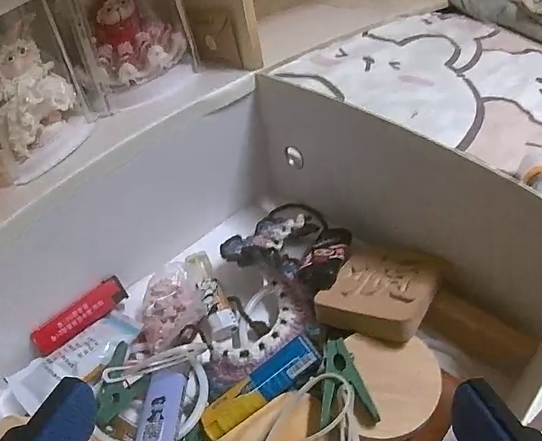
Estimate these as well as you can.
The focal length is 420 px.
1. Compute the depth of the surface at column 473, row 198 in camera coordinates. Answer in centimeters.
About 21.7 cm.
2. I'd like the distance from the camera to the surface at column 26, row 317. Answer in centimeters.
About 25.2 cm.
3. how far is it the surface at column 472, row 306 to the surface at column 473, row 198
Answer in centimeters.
About 7.4 cm.
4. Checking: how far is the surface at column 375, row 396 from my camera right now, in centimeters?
About 20.4 cm.
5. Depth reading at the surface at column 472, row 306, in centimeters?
About 24.3 cm.
